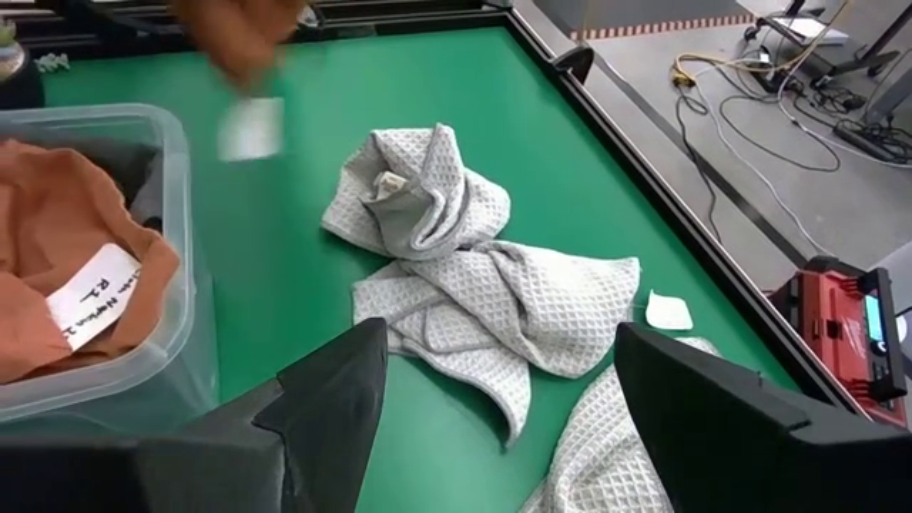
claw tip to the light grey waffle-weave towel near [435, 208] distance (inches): 10.2
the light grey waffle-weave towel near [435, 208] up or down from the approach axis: down
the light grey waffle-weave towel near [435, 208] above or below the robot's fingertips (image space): above
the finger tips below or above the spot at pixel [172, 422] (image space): above
